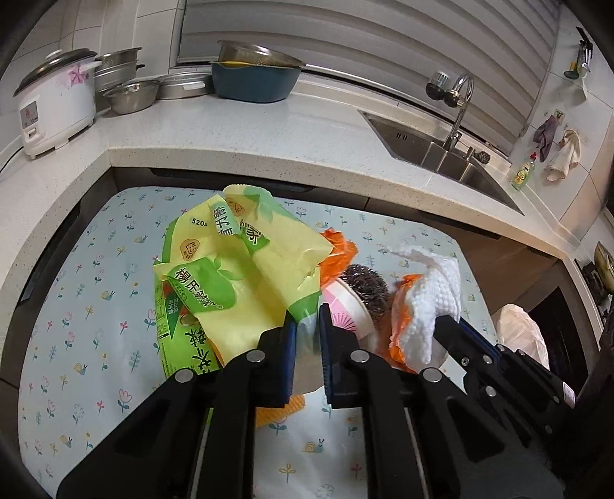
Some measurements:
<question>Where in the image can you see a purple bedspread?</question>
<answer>Purple bedspread not visible.</answer>
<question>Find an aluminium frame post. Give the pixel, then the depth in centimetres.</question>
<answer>Not in this picture.</answer>
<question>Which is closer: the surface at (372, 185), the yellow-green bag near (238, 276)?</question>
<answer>yellow-green bag near (238, 276)</answer>
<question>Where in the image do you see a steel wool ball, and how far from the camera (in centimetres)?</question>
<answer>(365, 284), 24.0 cm</answer>
